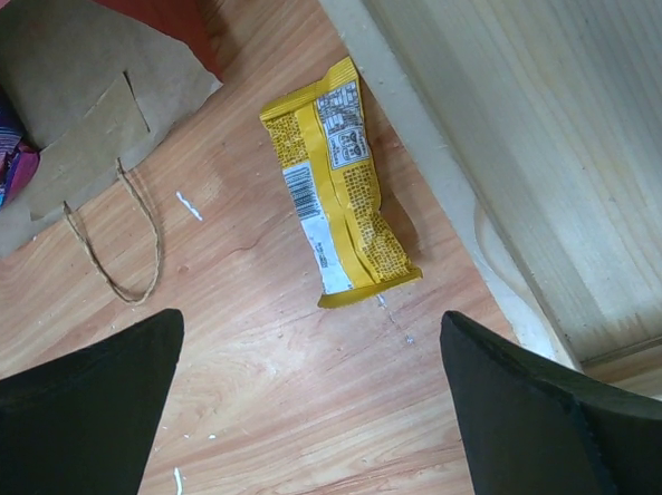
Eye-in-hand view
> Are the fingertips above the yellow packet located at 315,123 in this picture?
No.
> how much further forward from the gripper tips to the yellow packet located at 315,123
128 millimetres ahead.
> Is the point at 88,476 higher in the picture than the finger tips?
No.
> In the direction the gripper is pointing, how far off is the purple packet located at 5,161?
178 millimetres forward.
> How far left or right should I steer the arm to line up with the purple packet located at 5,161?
Roughly 229 millimetres left.
